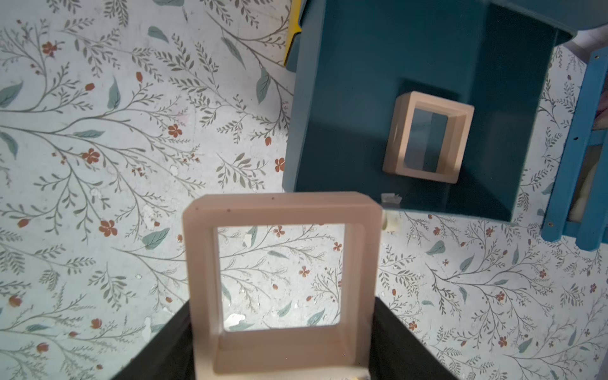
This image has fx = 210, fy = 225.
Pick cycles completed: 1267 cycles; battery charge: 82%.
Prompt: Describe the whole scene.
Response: A dark gripper at the bottom of the view holds a pale pink, hollow square piece over a white surface printed with leafy vines and small reddish flowers. Beyond it is a dark teal open container with a similar square piece inside. A blue object is partly visible at the right edge, and a bit of yellow shows near the top.

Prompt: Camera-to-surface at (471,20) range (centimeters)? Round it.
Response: 20

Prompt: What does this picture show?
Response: A gripper holds a pale pink open square frame above a floral-patterned surface, near a dark teal container with a similar frame inside.

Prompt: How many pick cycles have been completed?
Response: 1267 pick cycles have been completed.

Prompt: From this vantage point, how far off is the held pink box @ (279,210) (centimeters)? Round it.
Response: 6

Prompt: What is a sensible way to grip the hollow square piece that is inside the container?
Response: Grasp it gently by opposite outer sides.

